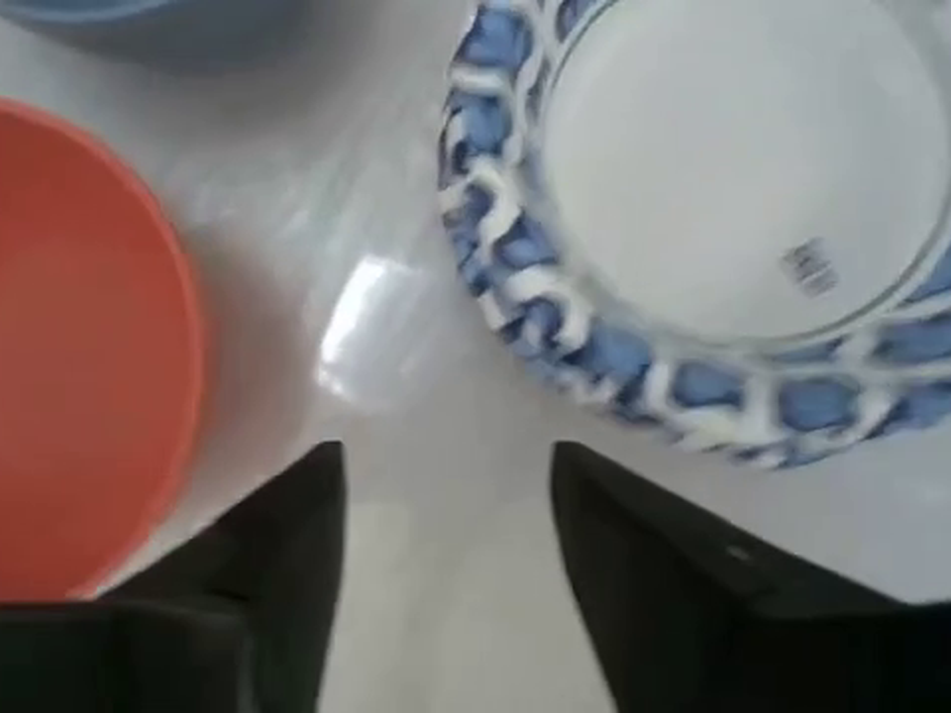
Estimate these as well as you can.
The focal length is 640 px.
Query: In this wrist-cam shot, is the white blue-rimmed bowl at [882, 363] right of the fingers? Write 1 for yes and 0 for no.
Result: 1
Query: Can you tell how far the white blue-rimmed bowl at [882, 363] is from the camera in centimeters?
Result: 19.5 cm.
